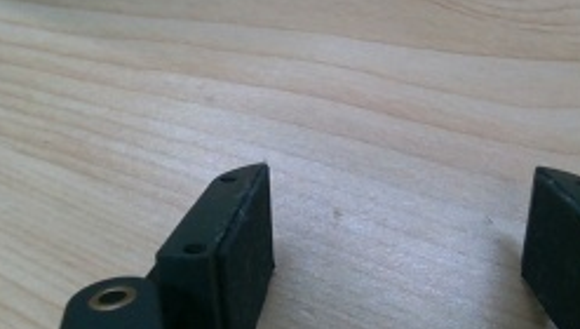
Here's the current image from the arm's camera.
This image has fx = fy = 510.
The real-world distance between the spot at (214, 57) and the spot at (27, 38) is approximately 5.3 centimetres.
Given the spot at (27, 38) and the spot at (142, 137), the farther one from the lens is the spot at (27, 38).
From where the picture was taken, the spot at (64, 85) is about 14.2 centimetres away.
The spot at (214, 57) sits 14.1 centimetres from the camera.
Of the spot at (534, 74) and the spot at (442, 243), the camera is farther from the spot at (534, 74).
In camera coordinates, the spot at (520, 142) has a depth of 11.7 centimetres.
